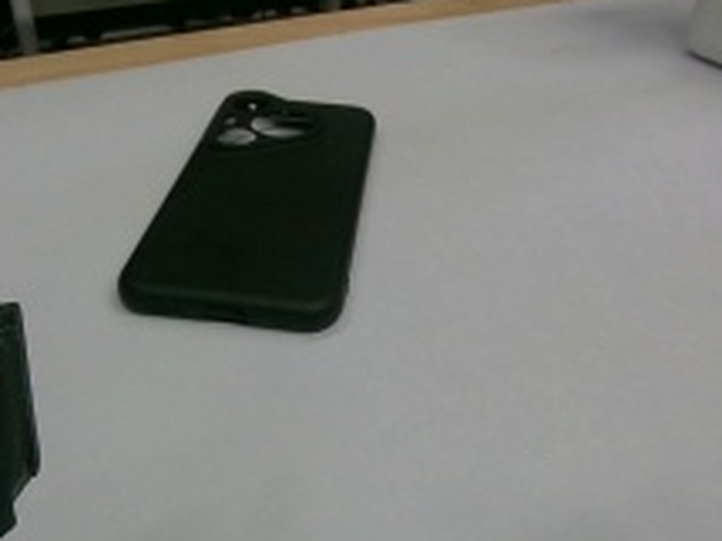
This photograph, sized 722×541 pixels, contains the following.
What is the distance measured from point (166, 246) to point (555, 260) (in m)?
0.148

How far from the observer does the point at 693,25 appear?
0.470 metres

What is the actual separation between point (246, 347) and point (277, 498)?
0.198 feet

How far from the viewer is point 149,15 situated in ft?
5.839

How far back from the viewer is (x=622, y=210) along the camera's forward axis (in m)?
0.323

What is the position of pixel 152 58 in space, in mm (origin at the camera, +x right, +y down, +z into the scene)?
(-138, -139, 481)

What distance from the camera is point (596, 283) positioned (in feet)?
0.910

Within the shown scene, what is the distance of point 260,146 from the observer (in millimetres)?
327

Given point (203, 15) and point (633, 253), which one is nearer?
point (633, 253)

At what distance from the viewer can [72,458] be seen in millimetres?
194

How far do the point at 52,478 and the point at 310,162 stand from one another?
0.573 feet

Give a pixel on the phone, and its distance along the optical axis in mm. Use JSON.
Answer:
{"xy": [253, 210], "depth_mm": 284}

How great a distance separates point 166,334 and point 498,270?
12.5cm

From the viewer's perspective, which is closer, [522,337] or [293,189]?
[522,337]

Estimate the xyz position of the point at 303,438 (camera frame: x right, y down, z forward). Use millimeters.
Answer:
(-17, 48, 207)

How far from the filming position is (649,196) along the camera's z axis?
333 millimetres

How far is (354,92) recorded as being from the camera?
408mm
